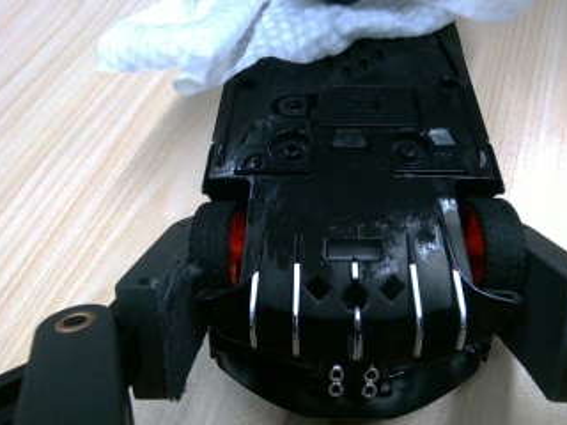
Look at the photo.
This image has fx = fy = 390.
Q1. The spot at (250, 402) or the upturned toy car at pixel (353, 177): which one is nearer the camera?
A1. The upturned toy car at pixel (353, 177)

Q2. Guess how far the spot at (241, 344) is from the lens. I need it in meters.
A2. Around 0.080 meters

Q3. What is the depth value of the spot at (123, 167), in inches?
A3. Around 5.9 inches

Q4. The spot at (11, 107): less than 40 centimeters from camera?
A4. Yes

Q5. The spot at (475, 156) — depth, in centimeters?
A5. Around 7.7 centimeters

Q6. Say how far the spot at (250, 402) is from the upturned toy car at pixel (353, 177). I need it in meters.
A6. Around 0.067 meters

